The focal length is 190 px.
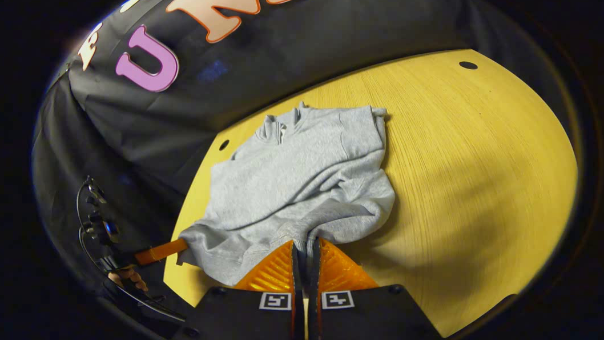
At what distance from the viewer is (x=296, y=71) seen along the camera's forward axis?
0.456 meters

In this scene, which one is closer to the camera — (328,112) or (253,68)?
(328,112)

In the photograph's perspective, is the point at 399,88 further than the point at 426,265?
Yes

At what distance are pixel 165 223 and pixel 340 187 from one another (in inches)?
43.87

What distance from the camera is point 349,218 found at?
0.159 m

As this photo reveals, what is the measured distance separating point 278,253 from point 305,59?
50.9cm

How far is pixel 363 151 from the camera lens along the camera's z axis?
23.9 centimetres

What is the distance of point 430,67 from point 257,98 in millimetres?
536

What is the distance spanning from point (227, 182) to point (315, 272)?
308mm

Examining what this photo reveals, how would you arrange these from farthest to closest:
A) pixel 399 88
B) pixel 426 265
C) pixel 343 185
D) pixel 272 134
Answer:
pixel 272 134
pixel 399 88
pixel 343 185
pixel 426 265

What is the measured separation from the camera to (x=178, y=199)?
82.7 cm

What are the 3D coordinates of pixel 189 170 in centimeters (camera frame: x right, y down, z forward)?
(-54.4, 0.2, 76.4)

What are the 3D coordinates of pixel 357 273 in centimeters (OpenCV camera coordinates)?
(3.1, 6.7, 8.6)

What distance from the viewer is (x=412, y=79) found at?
1.065 feet

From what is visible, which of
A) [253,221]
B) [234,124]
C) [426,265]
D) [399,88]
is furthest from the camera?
[234,124]

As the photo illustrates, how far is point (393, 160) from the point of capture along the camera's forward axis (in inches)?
9.82

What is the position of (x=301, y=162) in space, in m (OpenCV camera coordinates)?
(0.000, -0.014, 0.283)

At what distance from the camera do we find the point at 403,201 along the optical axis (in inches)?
8.16

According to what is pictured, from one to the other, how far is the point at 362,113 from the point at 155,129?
0.755 m

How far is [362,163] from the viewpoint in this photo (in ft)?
0.759

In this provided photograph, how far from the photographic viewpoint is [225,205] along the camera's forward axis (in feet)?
1.060

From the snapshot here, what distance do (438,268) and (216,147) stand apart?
769 millimetres

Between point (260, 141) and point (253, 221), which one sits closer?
point (253, 221)
